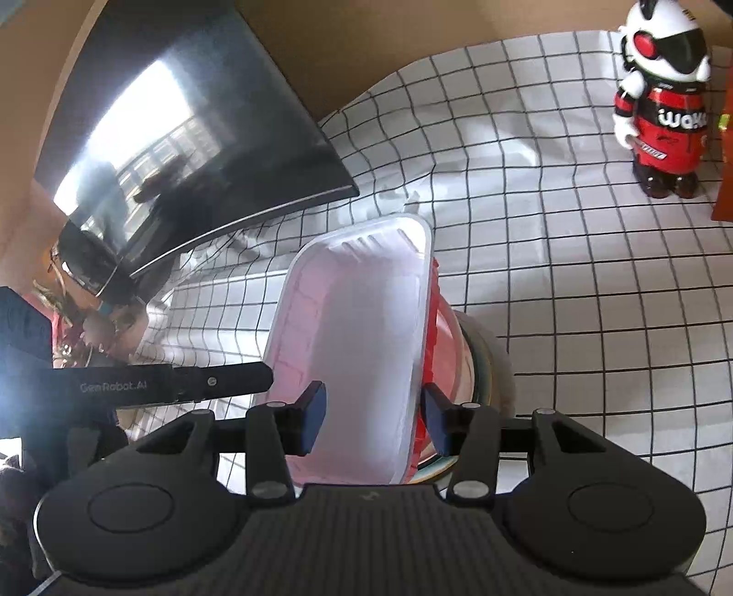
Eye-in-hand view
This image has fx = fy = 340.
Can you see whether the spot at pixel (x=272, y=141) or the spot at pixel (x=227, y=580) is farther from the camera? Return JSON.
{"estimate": "spot at pixel (x=272, y=141)"}

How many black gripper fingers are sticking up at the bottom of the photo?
There are two black gripper fingers.

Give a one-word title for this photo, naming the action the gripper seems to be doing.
Grasping

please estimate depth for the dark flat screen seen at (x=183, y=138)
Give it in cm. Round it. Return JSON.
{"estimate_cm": 36}

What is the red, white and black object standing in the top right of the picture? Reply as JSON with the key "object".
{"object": "toy figure"}

